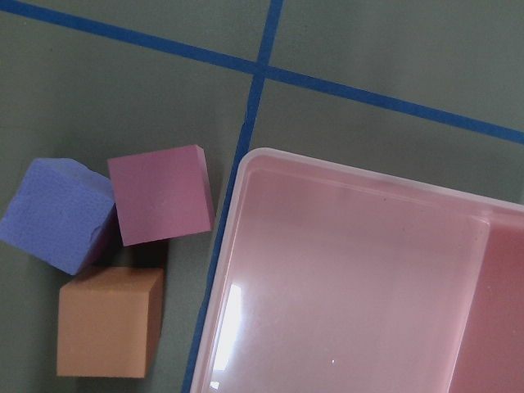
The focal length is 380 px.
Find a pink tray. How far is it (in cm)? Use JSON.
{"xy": [363, 282], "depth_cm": 32.6}
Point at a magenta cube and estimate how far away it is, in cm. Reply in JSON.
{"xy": [160, 187], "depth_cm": 24.5}
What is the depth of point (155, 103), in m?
0.300
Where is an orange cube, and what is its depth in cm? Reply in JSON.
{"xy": [110, 309], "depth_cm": 25.2}
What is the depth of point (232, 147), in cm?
30.8
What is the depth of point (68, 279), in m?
0.306
